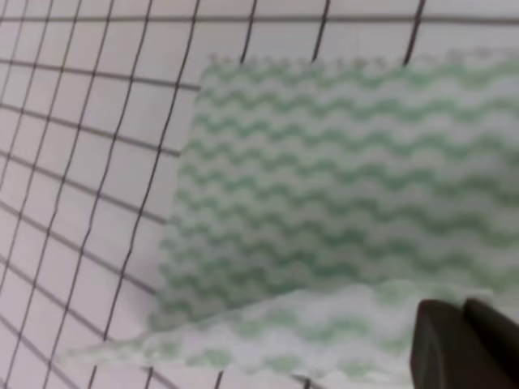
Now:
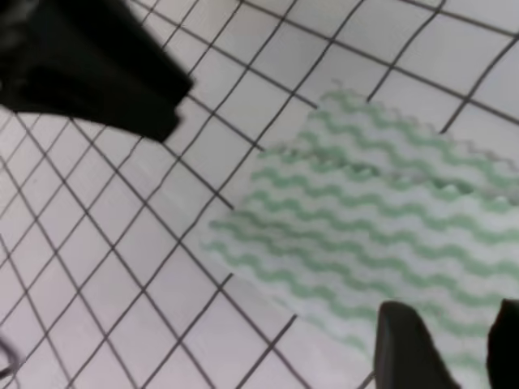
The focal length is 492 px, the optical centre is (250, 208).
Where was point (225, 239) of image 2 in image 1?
[164, 250]
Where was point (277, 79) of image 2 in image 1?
[157, 79]
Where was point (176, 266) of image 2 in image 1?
[130, 296]
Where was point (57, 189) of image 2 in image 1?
[3, 271]
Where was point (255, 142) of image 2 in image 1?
[159, 146]
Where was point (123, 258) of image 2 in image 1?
[81, 311]
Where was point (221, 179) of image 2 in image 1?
[141, 195]
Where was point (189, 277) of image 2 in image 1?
[145, 302]
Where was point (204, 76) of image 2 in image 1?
[94, 105]
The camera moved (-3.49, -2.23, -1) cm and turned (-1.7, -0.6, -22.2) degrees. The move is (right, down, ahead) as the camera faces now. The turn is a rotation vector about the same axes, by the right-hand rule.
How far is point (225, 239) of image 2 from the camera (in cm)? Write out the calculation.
Match in image 1: (164, 250)
Lens distortion: small
With the camera's turn undone = (164, 250) rotated by (1.7, 0.6, 22.2) degrees = (163, 201)
Parallax in x = 163 − 225 = -62 px
Pixels from centre = 163 − 250 = -87 px
Depth = (focal length × move right − pixels from centre × move ahead) ÷ parallax = (492 × (-3.49) − (-87) × (-1)) ÷ (-62) = (-1717.08 − 87) ÷ (-62) = -1804.08 ÷ (-62) = 29.1 cm
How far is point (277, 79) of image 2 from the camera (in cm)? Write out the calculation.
Match in image 1: (157, 79)
Lens distortion: small
With the camera's turn undone = (157, 79) rotated by (1.7, 0.6, 22.2) degrees = (220, 39)
Parallax in x = 220 − 277 = -57 px
Pixels from centre = 220 − 250 = -30 px
Depth = (focal length × move right − pixels from centre × move ahead) ÷ parallax = (492 × (-3.49) − (-30) × (-1)) ÷ (-57) = (-1717.08 − 30) ÷ (-57) = -1747.08 ÷ (-57) = 30.7 cm
